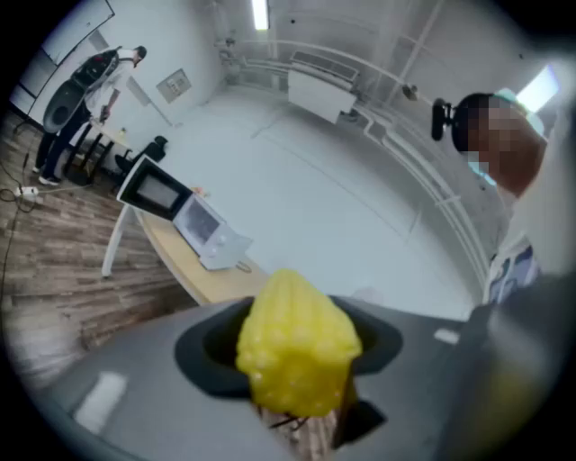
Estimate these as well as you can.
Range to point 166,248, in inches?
Close to 19.1 inches.
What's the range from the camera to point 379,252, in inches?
Roughly 58.7 inches from the viewpoint.
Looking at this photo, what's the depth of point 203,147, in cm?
Looks like 164.7 centimetres.
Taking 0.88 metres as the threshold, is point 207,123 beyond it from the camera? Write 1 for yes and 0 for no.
1
